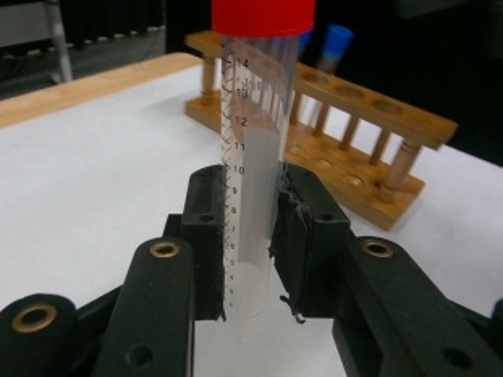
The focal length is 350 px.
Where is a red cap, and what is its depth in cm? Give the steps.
Pixel: (264, 8)
Edge pixels: (212, 13), (314, 13)
Apparent size = 314 − 212 = 102 px
Actual size ≈ 1.9 cm
Distance from the camera = focal length × actual size / apparent size = 350 × 1.9 / 102 = 6.5 cm
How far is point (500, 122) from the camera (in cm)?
65.4
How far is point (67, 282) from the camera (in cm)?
21.9
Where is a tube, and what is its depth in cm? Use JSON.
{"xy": [254, 183], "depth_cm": 8.1}
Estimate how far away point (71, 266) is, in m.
0.228
